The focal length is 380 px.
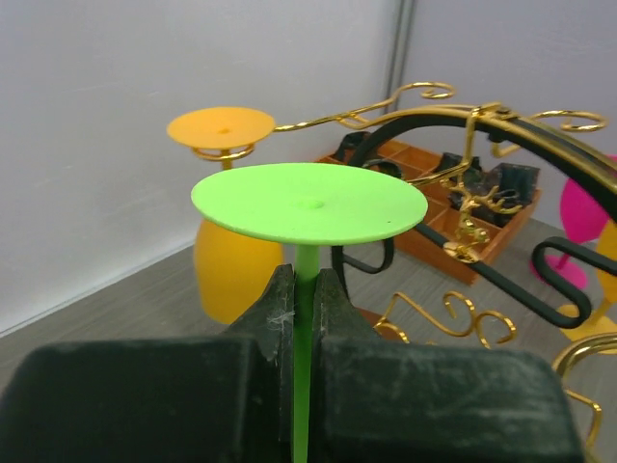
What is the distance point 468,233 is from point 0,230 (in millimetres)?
460

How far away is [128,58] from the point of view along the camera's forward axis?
1.378 ft

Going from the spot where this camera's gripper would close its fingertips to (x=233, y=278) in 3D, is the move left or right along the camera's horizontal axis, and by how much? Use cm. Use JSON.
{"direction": "left", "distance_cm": 5.6}

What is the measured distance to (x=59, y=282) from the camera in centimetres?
46.9

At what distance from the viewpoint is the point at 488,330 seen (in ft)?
1.47

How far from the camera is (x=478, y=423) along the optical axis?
3.0 centimetres

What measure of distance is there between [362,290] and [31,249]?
39.9 centimetres

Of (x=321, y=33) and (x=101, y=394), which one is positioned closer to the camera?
(x=101, y=394)

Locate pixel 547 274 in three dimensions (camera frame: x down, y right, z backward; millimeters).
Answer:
(21, 123, -194)

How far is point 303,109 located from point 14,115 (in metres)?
0.41

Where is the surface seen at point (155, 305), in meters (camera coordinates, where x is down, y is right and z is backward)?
(0.089, -0.189, -0.466)

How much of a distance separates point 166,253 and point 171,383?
0.56 meters

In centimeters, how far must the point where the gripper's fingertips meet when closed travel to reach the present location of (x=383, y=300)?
35.5

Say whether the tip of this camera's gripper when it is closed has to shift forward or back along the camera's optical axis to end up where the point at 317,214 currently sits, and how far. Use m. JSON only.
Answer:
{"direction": "back", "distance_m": 0.038}

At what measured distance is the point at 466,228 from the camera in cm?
23.0

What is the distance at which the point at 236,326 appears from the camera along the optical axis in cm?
8.9

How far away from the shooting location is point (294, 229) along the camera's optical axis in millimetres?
100

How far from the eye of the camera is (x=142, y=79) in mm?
440

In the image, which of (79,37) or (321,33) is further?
(321,33)

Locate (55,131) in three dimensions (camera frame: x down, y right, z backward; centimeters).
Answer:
(-10.8, -27.0, -39.9)

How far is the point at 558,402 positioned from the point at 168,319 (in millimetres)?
465

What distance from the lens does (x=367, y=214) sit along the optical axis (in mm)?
112

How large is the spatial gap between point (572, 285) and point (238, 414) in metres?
0.21

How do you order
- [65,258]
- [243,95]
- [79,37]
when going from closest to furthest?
1. [79,37]
2. [65,258]
3. [243,95]

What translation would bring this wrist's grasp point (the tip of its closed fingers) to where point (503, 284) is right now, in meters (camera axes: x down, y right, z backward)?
(0.013, 0.115, -0.069)

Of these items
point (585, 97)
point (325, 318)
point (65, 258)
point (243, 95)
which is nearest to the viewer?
point (325, 318)
